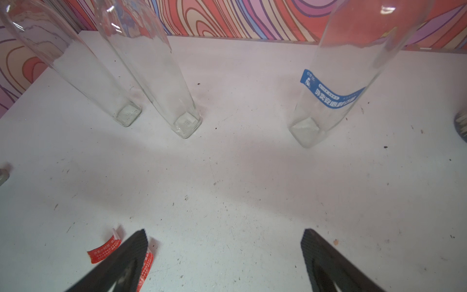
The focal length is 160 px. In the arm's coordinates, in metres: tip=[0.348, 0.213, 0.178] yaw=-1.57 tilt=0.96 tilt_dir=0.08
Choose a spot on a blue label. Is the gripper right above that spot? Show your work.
Blue label: pixel (330, 93)
Spot straight below the gripper: (239, 240)
Offset right in the image ≈ 0.111 m
Offset up in the image ≈ 0.135 m
Image right, in the arm's axes = (cos(yaw), sin(yaw)) = (cos(-1.57), sin(-1.57)) = (0.001, -1.000)
Image up, in the arm's axes = (-sin(yaw), cos(yaw)) = (1.000, 0.001)
Move = offset right × image right + offset up × image up = 0.111 × (0.001, -1.000) + 0.135 × (1.000, 0.001) = (0.135, -0.111) m
Target = tip + move = (0.348, 0.213) + (0.135, -0.111) = (0.483, 0.102) m
Distance to move = √(0.135² + (-0.111)²) = 0.175 m
Lined up (within 0.02 m)? 0.175 ≥ 0.02, so no
